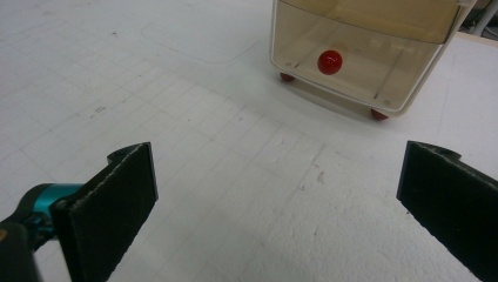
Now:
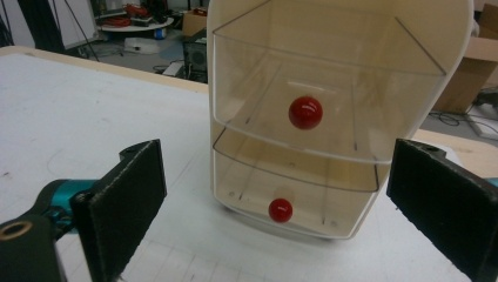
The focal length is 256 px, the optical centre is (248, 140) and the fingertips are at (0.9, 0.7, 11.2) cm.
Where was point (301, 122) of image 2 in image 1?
out of view
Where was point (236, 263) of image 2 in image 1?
[280, 118]
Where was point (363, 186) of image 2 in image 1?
[430, 36]
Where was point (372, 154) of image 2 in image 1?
out of view
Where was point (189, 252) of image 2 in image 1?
[241, 103]
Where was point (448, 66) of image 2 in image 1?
out of view
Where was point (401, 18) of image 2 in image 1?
out of view
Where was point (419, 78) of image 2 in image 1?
out of view
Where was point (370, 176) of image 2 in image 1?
[446, 21]
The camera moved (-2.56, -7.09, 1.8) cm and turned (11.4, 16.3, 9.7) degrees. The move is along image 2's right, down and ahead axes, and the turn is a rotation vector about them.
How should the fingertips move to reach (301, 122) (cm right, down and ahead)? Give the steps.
In image 1: out of view, so can't triangulate
Depth by eye ≈ 14.5 cm
Right of the camera = (x - centre x) × depth / focal length = (301 - 248) × 14.5 / 256 = 3.0 cm
Down from the camera = (y - centre y) × depth / focal length = (122 - 140) × 14.5 / 256 = -1.0 cm
From the fingertips = (right, down, depth) - fingertips = (3.0, -1.0, 14.5) - (0.9, 0.7, 11.2) = (2.1, -1.7, 3.3) cm
Would closing now pinch that exact spot? no
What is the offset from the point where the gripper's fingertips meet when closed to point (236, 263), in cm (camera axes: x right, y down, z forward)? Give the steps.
In image 1: (280, 118)
Lens distortion: small
With the camera's turn undone = (280, 118) rotated by (-11.4, -16.3, -9.7) degrees = (207, 170)
Shift in y = 170 - 263 = -93 px
Pixels from centre = 170 - 140 = 30 px
Depth = (focal length × move down - pixels from centre × move ahead) / shift = (256 × (-7.09) - 30 × 1.8) / (-93) = (-1815.04 - 54) / (-93) = -1869.04 / (-93) = 20.1 cm
Right of the camera = (x - centre x) × depth / focal length = (236 - 248) × 20.1 / 256 = -0.9 cm
Down from the camera = (y - centre y) × depth / focal length = (263 - 140) × 20.1 / 256 = 9.7 cm
From the fingertips = (right, down, depth) - fingertips = (-0.9, 9.7, 20.1) - (0.9, 0.7, 11.2) = (-1.8, 9.0, 8.9) cm
Would closing now pinch that exact spot? no
